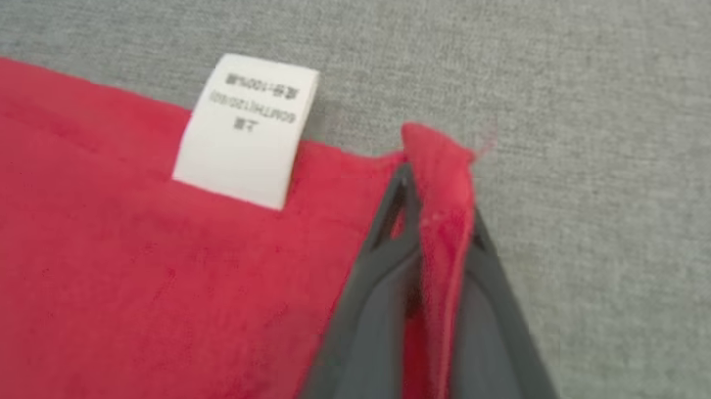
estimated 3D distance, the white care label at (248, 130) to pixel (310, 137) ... 0.7 inches
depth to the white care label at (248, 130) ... 4.0 inches
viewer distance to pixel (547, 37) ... 4.9 inches
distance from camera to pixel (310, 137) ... 4.6 inches
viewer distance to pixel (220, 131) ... 4.1 inches
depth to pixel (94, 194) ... 4.4 inches
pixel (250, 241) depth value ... 4.1 inches
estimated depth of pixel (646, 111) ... 4.4 inches
